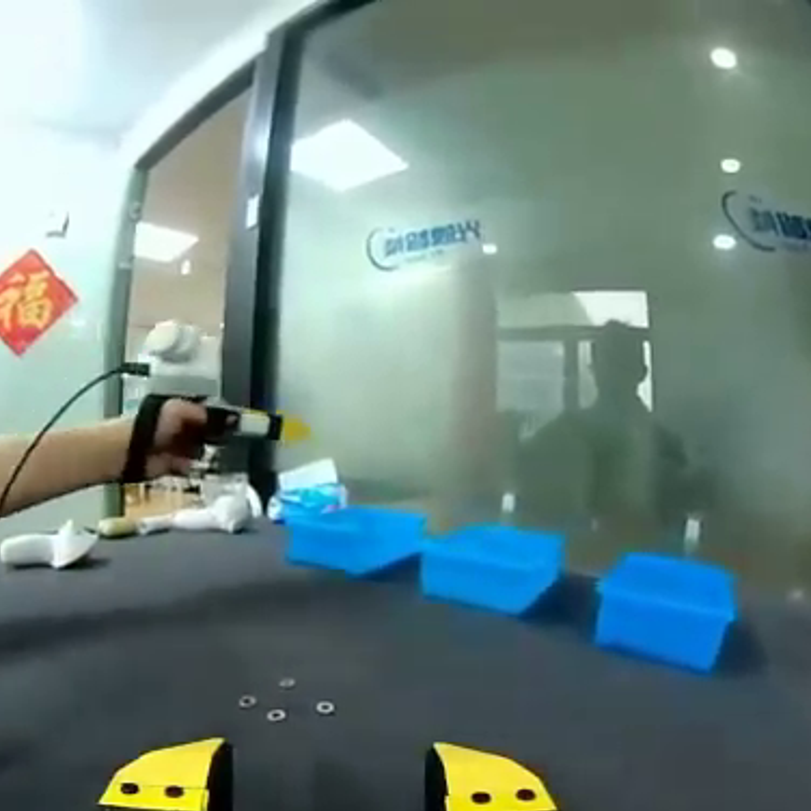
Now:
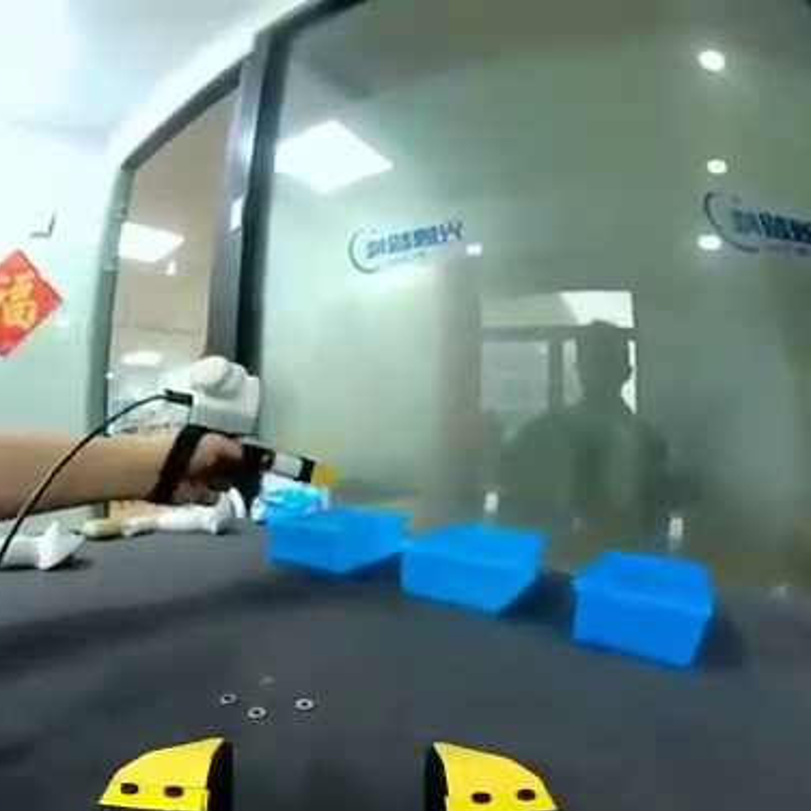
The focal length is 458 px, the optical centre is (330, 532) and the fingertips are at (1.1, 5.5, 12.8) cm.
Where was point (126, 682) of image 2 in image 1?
[136, 682]
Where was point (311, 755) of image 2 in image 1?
[317, 757]
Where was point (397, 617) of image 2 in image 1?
[416, 618]
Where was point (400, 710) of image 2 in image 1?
[416, 713]
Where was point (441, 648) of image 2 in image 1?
[461, 650]
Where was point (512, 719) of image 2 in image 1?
[526, 721]
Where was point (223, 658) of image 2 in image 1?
[238, 659]
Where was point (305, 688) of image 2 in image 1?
[324, 690]
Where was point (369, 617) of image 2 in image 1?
[387, 618]
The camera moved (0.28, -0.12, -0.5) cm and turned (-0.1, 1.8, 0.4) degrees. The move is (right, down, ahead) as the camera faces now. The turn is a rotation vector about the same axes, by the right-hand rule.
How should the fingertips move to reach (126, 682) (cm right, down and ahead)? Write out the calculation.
Match in image 1: (136, 682)
Lens distortion: too large to triangulate
Depth by eye ≈ 26.2 cm
Right of the camera ≈ -13.2 cm
Down from the camera ≈ 9.7 cm
Offset = (right, down, depth) - fingertips = (-13.2, 9.7, 26.2) - (1.1, 5.5, 12.8) = (-14.3, 4.2, 13.4) cm
If I closed now, would that point be between the fingertips? no
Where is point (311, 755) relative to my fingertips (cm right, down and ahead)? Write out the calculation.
Match in image 1: (317, 757)
Lens distortion: too large to triangulate
Depth by eye ≈ 20.5 cm
Right of the camera ≈ -0.9 cm
Down from the camera ≈ 11.0 cm
Offset = (right, down, depth) - fingertips = (-0.9, 11.0, 20.5) - (1.1, 5.5, 12.8) = (-2.0, 5.5, 7.7) cm
If I closed now, would that point be between the fingertips? no
